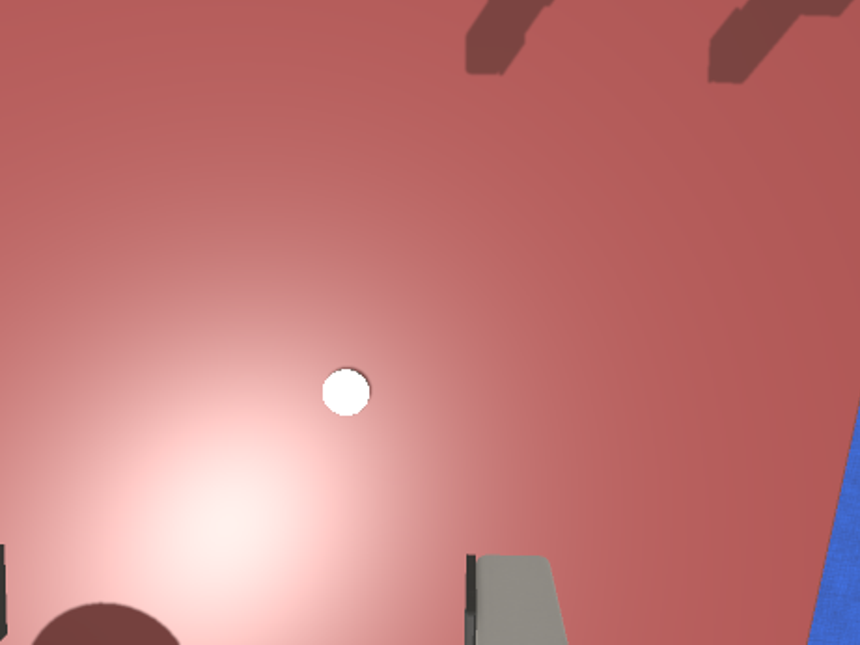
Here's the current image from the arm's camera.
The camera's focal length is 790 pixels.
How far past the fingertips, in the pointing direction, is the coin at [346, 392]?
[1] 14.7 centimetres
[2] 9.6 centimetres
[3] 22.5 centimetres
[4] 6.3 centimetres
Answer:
[3] 22.5 centimetres
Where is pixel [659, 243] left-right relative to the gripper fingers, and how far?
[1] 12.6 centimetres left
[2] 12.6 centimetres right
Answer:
[2] 12.6 centimetres right
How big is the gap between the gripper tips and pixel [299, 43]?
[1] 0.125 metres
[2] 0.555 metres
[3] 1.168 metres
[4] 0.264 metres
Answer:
[4] 0.264 metres
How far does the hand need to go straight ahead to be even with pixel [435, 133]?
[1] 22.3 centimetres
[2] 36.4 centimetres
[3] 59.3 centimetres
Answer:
[1] 22.3 centimetres
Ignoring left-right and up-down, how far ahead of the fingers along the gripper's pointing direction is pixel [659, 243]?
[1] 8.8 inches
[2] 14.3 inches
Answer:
[1] 8.8 inches
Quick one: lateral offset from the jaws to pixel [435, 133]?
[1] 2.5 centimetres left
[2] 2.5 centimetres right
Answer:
[2] 2.5 centimetres right
